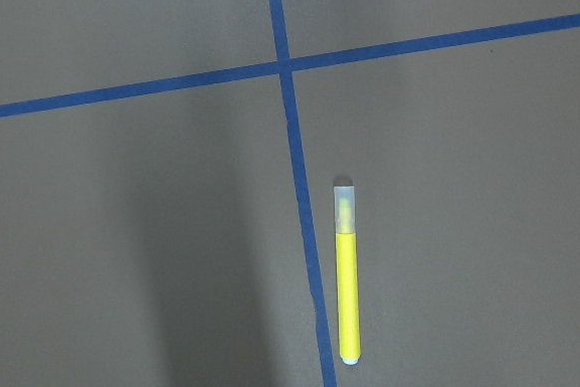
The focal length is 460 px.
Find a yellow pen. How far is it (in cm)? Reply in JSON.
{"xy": [346, 271], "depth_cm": 35.5}
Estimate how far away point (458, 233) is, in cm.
35.9
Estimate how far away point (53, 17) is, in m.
0.380
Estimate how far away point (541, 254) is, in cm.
35.5
